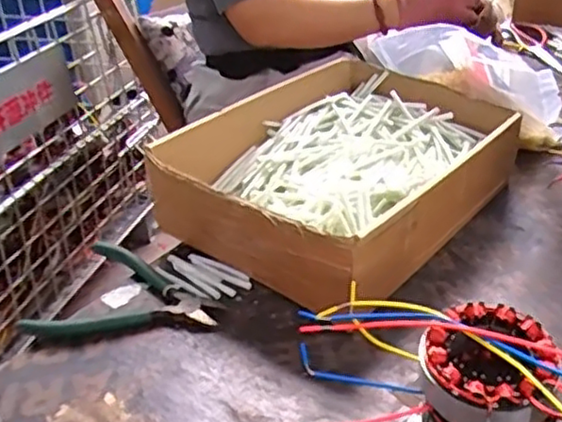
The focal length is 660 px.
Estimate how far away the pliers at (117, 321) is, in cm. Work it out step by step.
Edges: (17, 327), (207, 313)
Actual span across the line of sight ≈ 15.6 cm
Apparent span = sqrt((207 - 17)^2 + (327 - 313)^2) = 191 px
Distance = focal length * actual span / apparent span = 660 * 15.6 / 191 = 53.9 cm
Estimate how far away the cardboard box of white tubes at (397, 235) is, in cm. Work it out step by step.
Edges: (203, 252), (513, 111)
Actual span across the line of sight ≈ 34.9 cm
Apparent span = sqrt((513 - 203)^2 + (252 - 111)^2) = 341 px
Distance = focal length * actual span / apparent span = 660 * 34.9 / 341 = 67.5 cm
